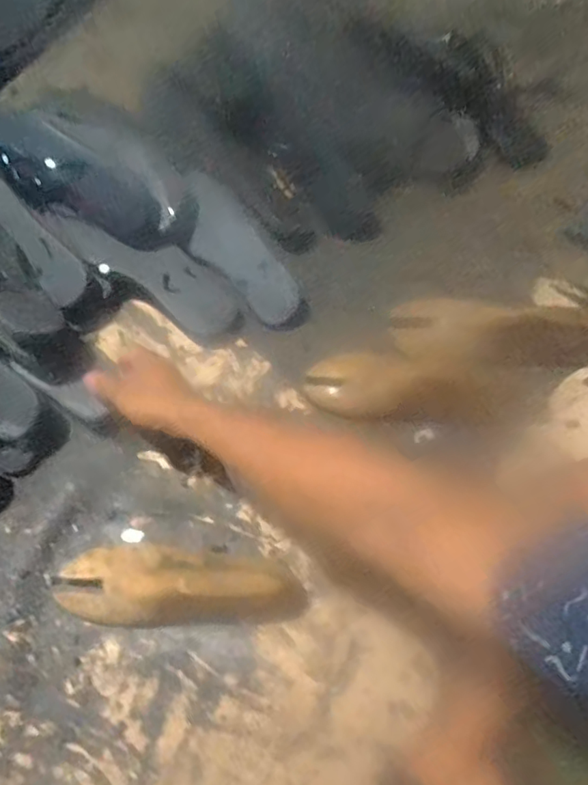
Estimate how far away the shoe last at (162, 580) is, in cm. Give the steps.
Endpoints: (51, 585), (302, 585)
Physical size ~ 25.1 cm
Apparent size = 302 - 51 = 251 px
Focal length ~ 540 px
Depth = focal length * physical size / apparent size = 540 * 25.1 / 251 = 54.0 cm
